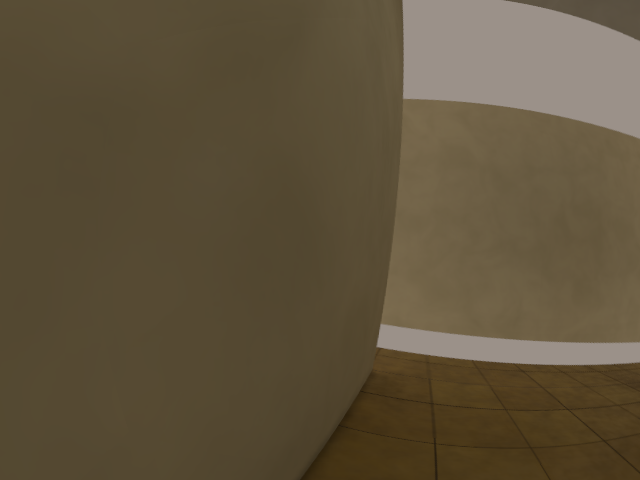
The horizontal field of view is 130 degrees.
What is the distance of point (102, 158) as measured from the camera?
0.10 metres

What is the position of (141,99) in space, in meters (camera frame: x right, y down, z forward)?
(-0.095, -0.074, 0.116)

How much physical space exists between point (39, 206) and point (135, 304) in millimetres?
75

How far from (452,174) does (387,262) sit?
6.661 ft

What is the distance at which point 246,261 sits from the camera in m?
0.23

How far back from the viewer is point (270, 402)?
0.29 metres

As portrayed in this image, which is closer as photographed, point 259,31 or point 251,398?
point 259,31

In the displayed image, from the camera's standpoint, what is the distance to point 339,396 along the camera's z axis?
0.64 meters

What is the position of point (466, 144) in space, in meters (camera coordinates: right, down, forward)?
(1.607, -1.048, 2.699)

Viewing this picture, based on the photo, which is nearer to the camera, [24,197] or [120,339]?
[24,197]

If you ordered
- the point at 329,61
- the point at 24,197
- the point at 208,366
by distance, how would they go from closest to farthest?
the point at 24,197, the point at 208,366, the point at 329,61

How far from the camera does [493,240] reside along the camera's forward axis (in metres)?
2.47

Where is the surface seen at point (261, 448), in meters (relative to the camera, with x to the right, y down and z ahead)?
(-0.071, 0.254, 0.275)

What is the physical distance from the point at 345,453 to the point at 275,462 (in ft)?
1.06

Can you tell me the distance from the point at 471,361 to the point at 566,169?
2.51 meters

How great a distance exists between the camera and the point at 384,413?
782 mm

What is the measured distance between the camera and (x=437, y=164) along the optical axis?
2782 mm

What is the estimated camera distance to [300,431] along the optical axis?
1.303ft

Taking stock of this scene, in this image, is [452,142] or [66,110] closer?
[66,110]

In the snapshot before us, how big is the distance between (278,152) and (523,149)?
130.33 inches

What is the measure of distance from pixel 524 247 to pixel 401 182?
148.6 cm

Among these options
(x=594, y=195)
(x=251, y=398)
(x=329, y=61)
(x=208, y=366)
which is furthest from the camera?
(x=594, y=195)

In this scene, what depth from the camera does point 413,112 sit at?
2.96 metres
